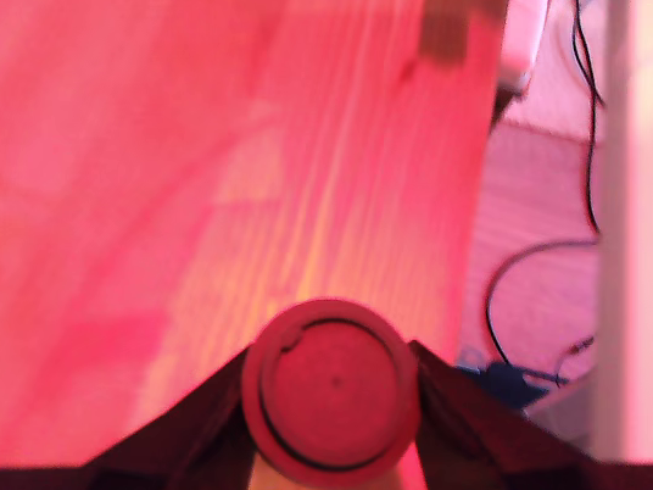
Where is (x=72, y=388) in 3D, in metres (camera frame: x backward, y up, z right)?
(-0.152, -0.040, -0.070)

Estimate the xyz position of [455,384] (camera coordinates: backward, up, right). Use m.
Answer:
(-0.103, -0.026, 0.024)

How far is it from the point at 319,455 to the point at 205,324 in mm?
73

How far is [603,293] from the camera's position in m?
0.19

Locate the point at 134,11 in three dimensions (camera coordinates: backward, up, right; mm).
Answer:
(-205, 88, -72)

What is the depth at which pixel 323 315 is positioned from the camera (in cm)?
11.3

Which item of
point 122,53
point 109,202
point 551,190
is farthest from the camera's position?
point 551,190

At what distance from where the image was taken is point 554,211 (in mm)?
1085

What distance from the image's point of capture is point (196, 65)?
0.654 feet

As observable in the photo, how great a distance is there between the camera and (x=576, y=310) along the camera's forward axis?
1.00 metres

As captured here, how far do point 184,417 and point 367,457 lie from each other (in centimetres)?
3.4

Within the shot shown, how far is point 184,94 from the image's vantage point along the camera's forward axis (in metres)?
0.19

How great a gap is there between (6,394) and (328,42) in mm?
161

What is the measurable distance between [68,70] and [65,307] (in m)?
0.09

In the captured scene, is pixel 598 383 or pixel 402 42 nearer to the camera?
pixel 598 383

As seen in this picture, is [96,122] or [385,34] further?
[385,34]

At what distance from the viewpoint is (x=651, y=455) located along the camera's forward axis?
159 millimetres

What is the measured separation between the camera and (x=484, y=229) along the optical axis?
1.05m

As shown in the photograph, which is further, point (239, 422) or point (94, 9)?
point (94, 9)

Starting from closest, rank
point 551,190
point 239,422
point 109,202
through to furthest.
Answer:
point 239,422, point 109,202, point 551,190

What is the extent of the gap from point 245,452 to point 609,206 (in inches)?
6.39

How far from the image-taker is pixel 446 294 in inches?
6.98

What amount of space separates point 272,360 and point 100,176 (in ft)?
0.34
